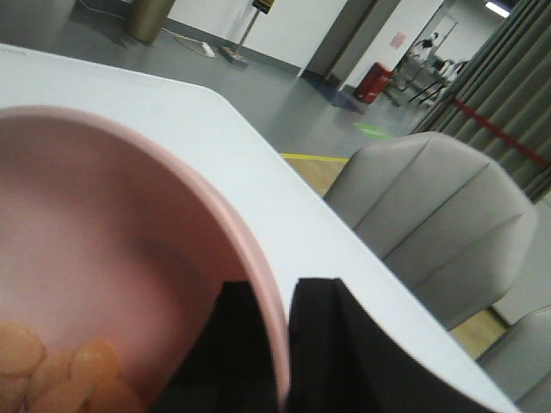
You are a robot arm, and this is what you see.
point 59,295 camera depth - 0.15 m.
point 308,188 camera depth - 0.73 m.
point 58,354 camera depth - 0.15 m.
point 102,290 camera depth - 0.16 m.
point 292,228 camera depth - 0.60 m.
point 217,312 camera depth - 0.10 m.
